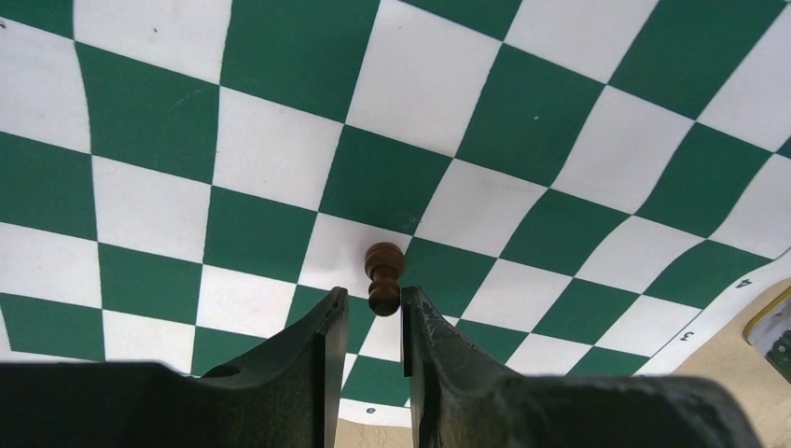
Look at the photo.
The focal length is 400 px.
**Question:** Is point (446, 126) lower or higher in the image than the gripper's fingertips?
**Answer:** higher

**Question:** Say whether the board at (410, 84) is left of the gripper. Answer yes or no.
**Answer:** no

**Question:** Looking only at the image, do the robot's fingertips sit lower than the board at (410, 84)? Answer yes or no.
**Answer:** yes

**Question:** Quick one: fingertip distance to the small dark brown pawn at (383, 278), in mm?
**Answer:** approx. 7 millimetres

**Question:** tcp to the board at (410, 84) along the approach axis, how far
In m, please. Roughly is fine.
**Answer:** approx. 0.03 metres

